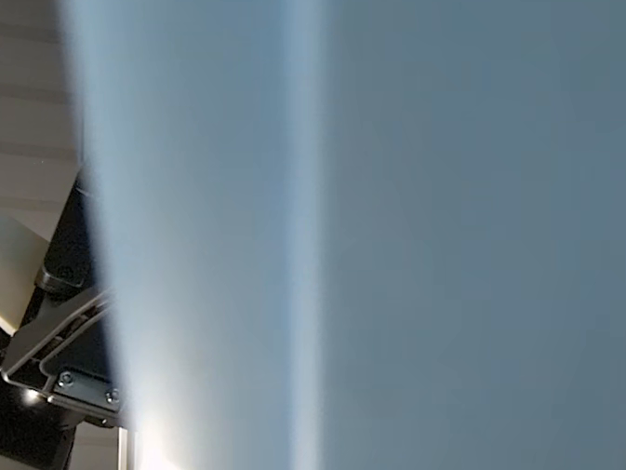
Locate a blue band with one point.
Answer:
[398,248]

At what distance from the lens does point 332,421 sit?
0.061 meters

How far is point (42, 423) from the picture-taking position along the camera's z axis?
38.6 cm

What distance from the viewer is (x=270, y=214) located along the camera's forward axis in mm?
62

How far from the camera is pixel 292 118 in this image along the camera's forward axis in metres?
0.059

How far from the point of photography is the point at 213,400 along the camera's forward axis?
69mm

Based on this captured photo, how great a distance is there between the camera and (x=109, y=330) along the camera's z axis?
27.2 centimetres

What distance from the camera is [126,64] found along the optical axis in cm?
6.9

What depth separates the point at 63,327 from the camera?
0.829 feet
